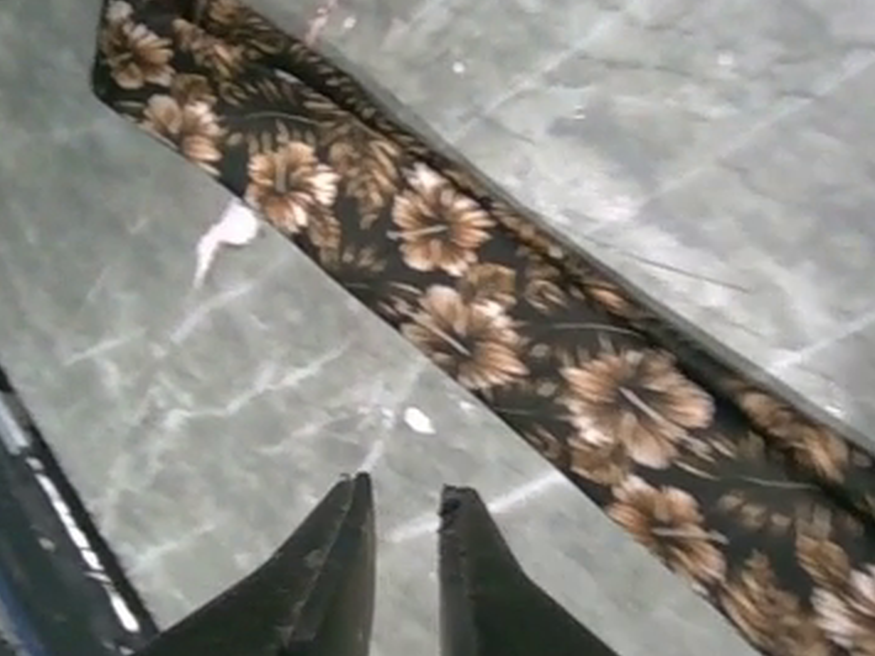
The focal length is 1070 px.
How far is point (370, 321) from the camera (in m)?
0.264
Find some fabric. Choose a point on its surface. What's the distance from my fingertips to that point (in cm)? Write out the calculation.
Where the fingertips would meet: pixel (404, 504), depth ≈ 14.9 cm
Fabric: pixel (873, 590), depth ≈ 17.9 cm
Forward = object depth - fingertip depth = 17.9 - 14.9 = 3.0 cm
Right of the fingertips ≈ 7.8 cm
Down from the fingertips ≈ 1.8 cm
Total distance = √(forward² + right² + down²) = √(3.0² + 7.8² + 1.8²) = 8.5 cm
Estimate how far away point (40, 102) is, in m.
0.352
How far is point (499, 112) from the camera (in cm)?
23.2
